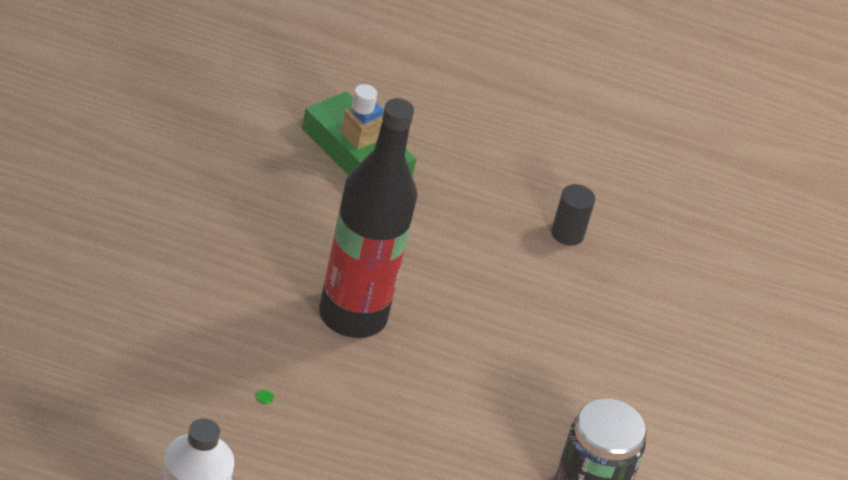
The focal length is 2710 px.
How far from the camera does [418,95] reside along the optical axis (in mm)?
3189

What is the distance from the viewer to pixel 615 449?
8.873 ft

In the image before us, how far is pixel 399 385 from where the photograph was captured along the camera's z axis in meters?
2.860

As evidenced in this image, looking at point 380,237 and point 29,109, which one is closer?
point 380,237

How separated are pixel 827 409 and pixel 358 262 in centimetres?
54.6

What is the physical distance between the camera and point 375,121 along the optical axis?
3.046 meters

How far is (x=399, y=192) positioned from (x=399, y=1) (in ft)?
1.946

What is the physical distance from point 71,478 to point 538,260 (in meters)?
0.621

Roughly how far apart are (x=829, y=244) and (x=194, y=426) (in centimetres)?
89.5

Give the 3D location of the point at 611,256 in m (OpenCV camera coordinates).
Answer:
(0.211, 0.019, 3.053)

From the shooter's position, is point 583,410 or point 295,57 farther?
point 295,57

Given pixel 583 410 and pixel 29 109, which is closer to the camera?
pixel 583 410

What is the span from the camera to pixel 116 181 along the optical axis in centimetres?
300.2

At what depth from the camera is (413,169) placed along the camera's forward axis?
10.084 feet

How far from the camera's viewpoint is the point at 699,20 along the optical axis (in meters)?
3.379

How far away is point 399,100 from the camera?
2.722 meters

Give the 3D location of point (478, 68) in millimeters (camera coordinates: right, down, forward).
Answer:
(65, -205, 3242)
